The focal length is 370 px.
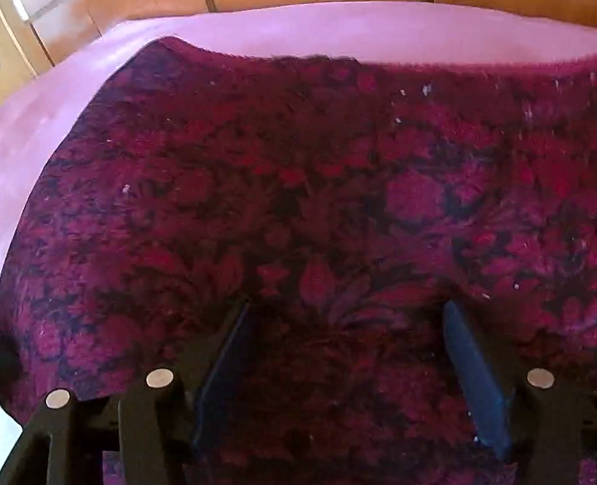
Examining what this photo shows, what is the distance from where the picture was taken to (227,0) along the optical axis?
553 millimetres

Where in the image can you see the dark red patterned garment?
(378, 204)

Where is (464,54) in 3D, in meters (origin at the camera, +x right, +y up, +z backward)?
(0.131, 0.152, -0.254)

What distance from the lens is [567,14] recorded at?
0.332m

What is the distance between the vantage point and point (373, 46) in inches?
11.42

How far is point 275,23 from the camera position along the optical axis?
1.188 ft

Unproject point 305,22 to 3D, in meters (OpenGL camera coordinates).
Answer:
(0.001, 0.230, -0.344)

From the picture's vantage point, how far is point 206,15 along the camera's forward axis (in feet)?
1.433

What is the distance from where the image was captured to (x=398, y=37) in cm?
28.6

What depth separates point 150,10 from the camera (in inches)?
24.49

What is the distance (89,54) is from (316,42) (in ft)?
1.665

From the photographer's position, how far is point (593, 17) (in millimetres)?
313
